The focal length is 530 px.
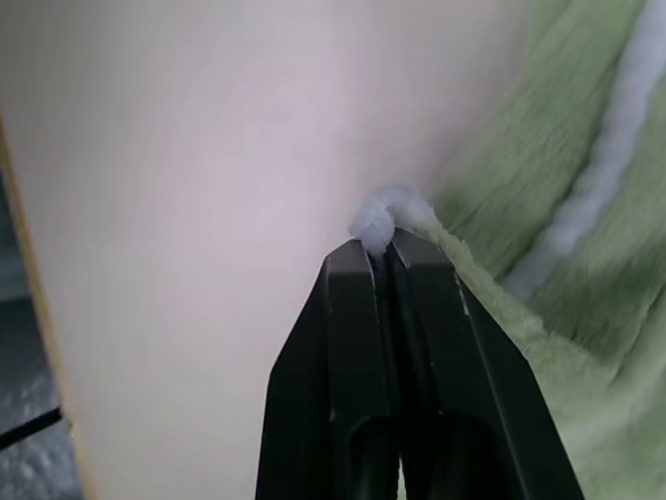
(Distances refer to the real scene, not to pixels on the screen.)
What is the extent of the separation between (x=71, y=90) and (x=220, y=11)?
50 mm

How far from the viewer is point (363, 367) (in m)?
0.063

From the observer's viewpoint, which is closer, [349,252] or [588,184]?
[349,252]

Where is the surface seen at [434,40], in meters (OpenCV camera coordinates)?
(0.030, -0.062, 0.153)

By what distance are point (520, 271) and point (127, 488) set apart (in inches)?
4.78

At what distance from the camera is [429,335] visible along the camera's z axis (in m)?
0.066

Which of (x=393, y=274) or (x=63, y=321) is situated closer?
(x=393, y=274)

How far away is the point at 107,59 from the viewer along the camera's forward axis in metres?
0.152

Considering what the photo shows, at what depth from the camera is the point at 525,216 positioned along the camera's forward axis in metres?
0.121

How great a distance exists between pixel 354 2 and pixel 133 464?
150mm

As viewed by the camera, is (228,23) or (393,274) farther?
(228,23)

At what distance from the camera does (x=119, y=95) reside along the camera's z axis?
6.00 inches

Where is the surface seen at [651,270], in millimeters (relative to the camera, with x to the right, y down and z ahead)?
(69, 4, 114)

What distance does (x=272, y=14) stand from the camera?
156 millimetres

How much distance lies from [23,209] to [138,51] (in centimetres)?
5.7

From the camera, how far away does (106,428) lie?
0.149 m

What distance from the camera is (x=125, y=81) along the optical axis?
15.3 centimetres

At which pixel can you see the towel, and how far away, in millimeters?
[598,237], 114 millimeters
